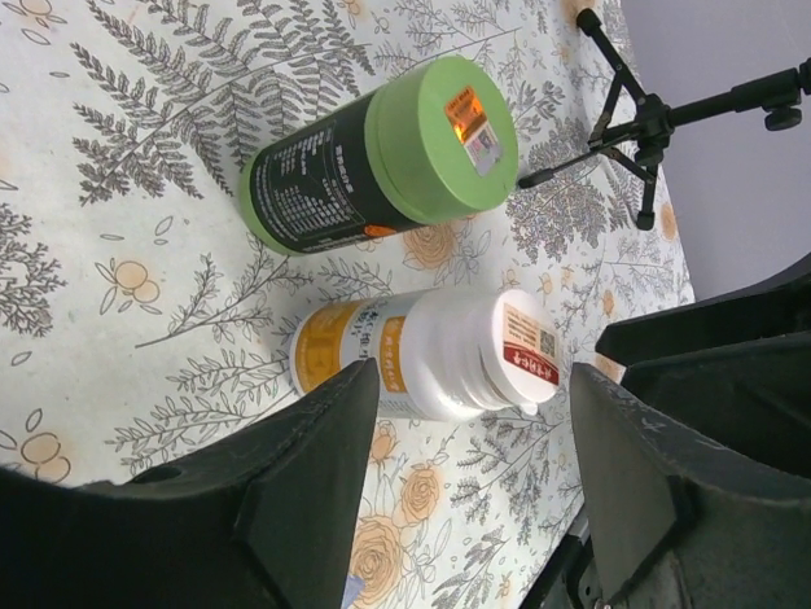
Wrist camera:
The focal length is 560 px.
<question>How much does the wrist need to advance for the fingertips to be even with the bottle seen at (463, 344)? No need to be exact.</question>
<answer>2 cm.</answer>
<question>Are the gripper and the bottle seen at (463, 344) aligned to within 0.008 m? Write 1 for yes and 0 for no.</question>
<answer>0</answer>
